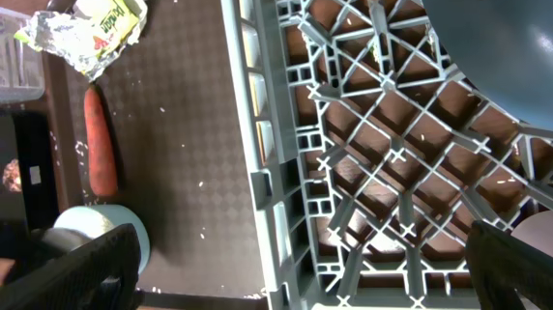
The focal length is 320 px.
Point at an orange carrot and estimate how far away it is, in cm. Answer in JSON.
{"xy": [101, 166], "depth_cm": 37.8}
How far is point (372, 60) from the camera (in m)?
0.297
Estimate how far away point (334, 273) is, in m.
0.312
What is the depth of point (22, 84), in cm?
39.8
